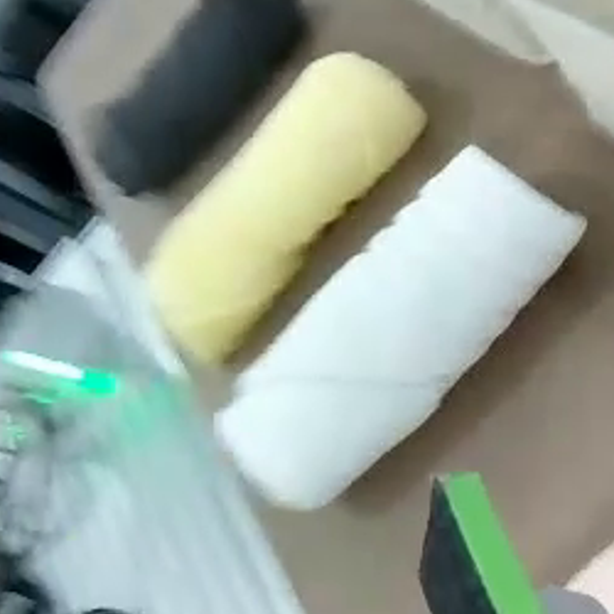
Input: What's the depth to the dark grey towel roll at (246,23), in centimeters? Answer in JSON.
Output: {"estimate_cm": 67.0}
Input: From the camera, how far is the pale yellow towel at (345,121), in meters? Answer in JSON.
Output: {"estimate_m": 0.526}
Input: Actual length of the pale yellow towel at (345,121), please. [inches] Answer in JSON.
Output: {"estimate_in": 8.5}
